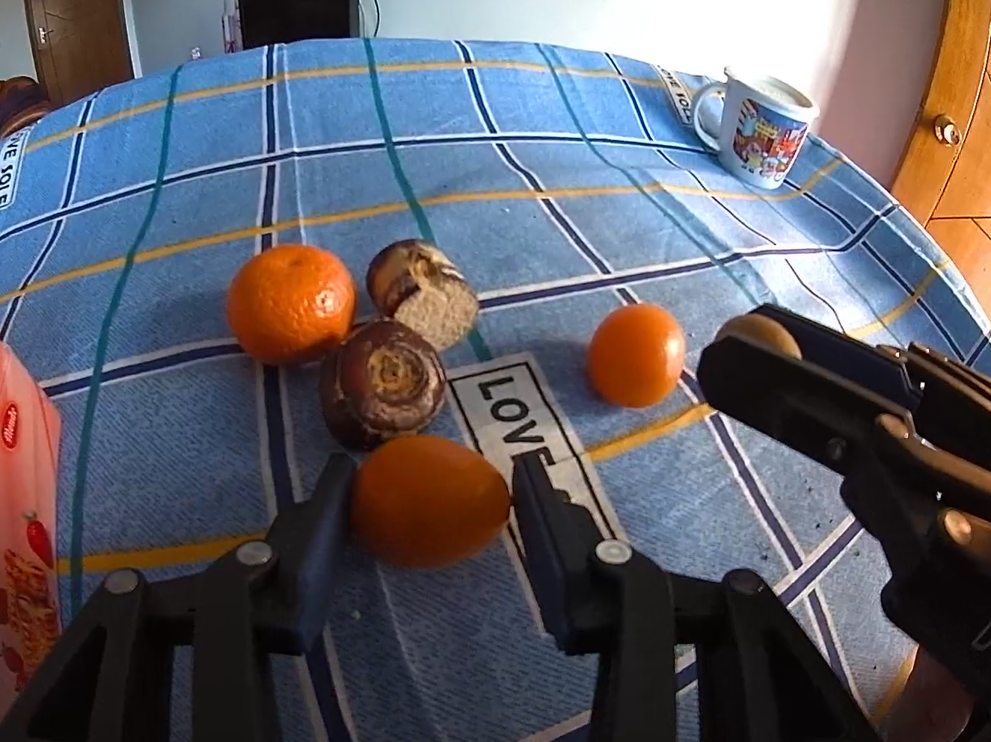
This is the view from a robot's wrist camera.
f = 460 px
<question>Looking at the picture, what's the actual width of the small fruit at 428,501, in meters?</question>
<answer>0.038 meters</answer>
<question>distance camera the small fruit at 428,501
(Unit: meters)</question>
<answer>0.100 meters</answer>
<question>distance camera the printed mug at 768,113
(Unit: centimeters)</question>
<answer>27.2 centimeters</answer>
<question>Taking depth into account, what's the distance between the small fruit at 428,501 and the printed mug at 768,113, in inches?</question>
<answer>16.1 inches</answer>
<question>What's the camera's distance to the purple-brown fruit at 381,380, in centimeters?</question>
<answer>13.3 centimeters</answer>
